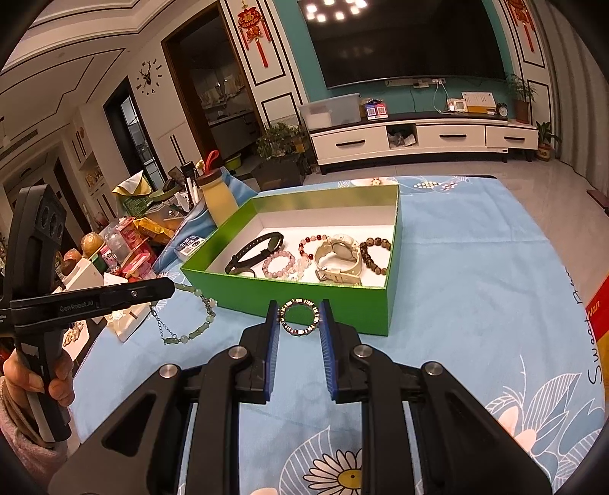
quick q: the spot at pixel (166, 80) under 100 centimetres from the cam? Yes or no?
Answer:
No
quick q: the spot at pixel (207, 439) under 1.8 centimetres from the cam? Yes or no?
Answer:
No
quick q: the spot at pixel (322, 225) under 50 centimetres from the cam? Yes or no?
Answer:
Yes
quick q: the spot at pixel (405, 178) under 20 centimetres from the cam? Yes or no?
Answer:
No
